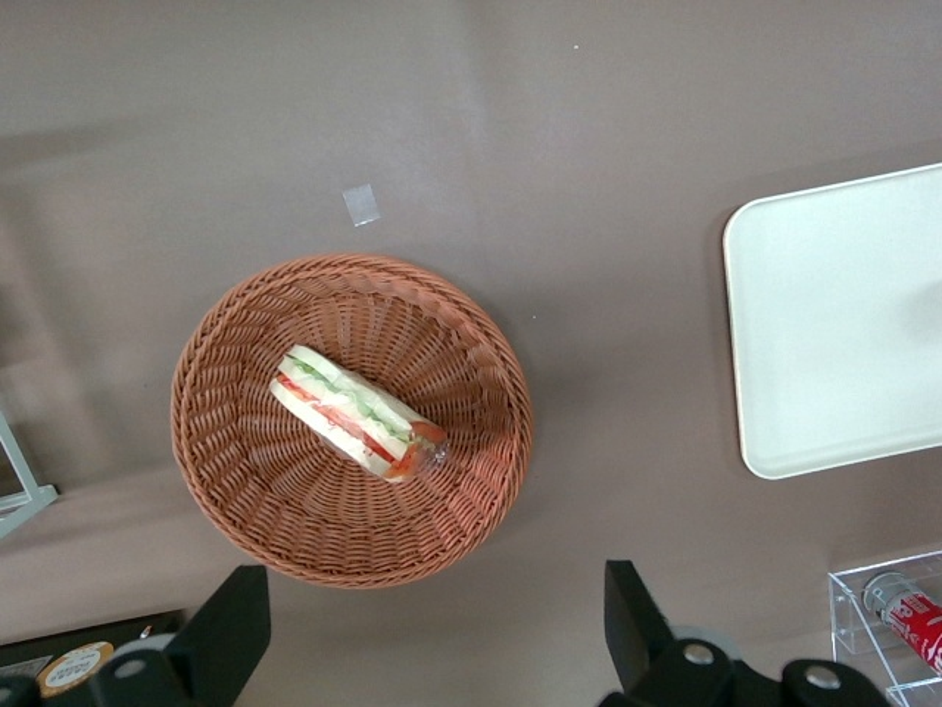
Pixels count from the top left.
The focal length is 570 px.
Q1. What's the reddish-brown wicker basket's width? Tell me briefly.
A1. My estimate is 11.6 inches.

Q2. Which is the more faraway one, the reddish-brown wicker basket or the sandwich? Tell me briefly.
A2. The reddish-brown wicker basket, by depth.

Q3. How far is the sandwich at (x=358, y=416) located from the reddish-brown wicker basket at (x=252, y=500)? Tell me briefly.
A3. Approximately 6.6 inches.

